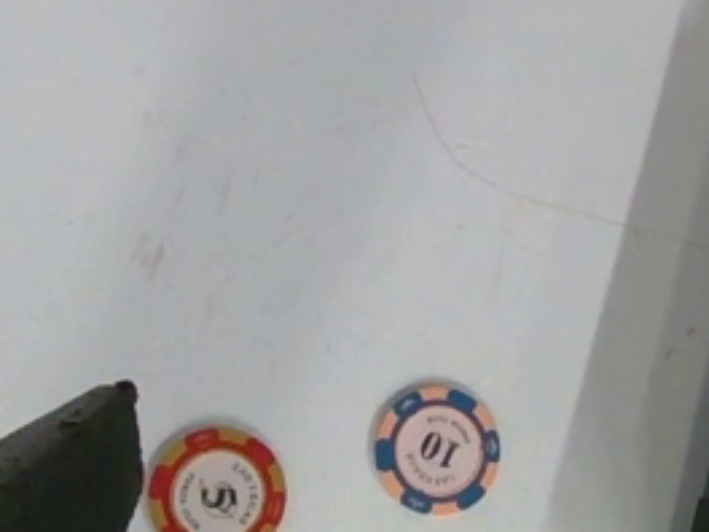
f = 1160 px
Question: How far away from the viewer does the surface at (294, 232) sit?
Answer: 37.3 cm

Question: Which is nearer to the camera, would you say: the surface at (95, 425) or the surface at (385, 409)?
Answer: the surface at (95, 425)

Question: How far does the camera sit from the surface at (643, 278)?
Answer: 38.9 cm

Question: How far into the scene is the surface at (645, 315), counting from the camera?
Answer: 38.6 cm

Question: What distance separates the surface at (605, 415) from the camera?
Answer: 37.5 cm

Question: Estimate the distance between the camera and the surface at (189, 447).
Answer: 35.0 cm

